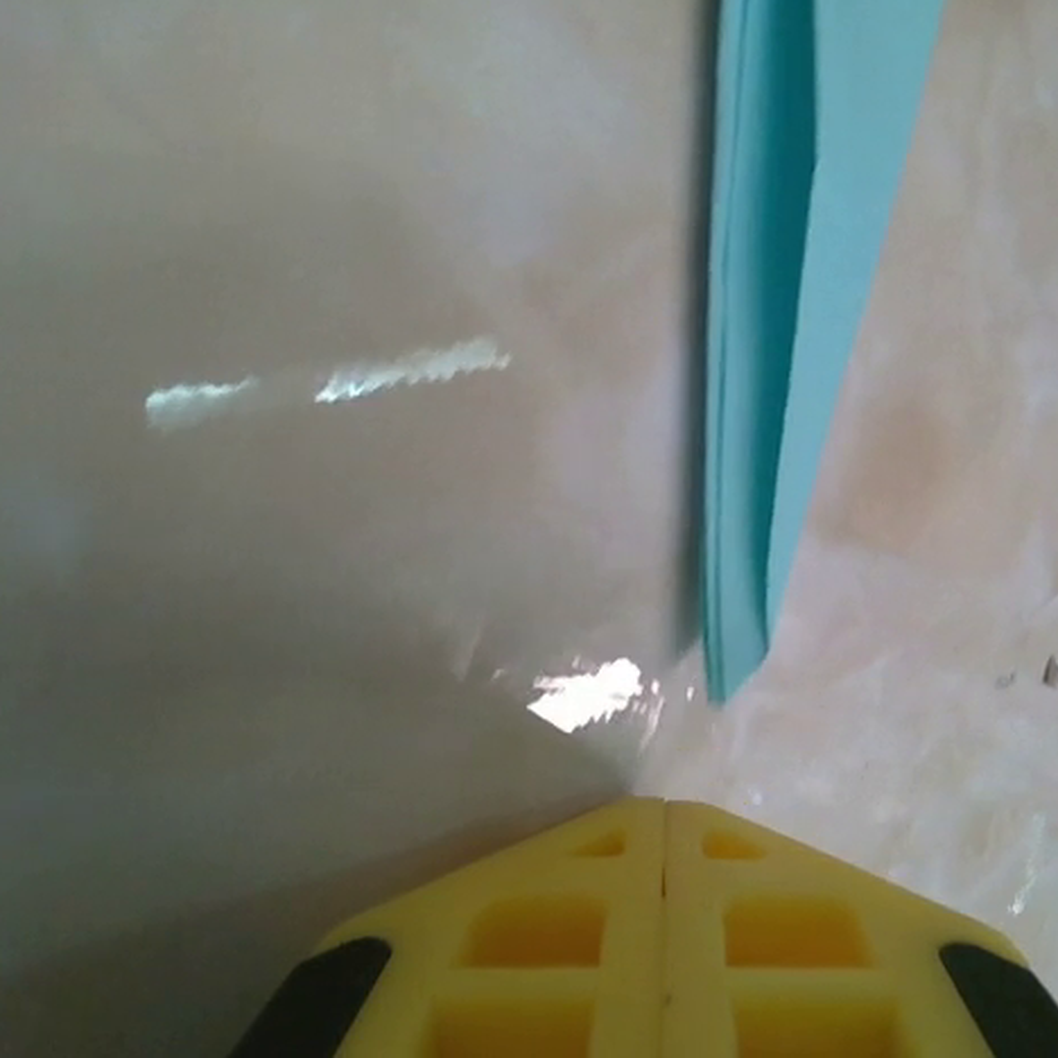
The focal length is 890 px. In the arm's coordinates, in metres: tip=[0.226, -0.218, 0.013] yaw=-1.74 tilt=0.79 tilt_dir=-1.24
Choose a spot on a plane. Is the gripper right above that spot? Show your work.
Plane: at (733, 652)
Going straight down, the gripper lands at: (635, 832)
Error right in the picture ≈ 0.011 m
Error up in the picture ≈ 0.019 m
Picture right, in the arm's axes = (cos(yaw), sin(yaw)) = (cos(-1.74), sin(-1.74)) = (-0.168, -0.986)
Picture up, in the arm's axes = (-sin(yaw), cos(yaw)) = (0.986, -0.168)
Move = error right * picture right + error up * picture up = 0.011 * (-0.168, -0.986) + 0.019 * (0.986, -0.168) = (0.017, -0.014) m
New position = tip + move = (0.226, -0.218) + (0.017, -0.014) = (0.243, -0.232) m
Distance to move = sqrt(0.017^2 + (-0.014)^2) = 0.022 m
Lined up (within 0.02 m)? 0.022 >= 0.02, so no
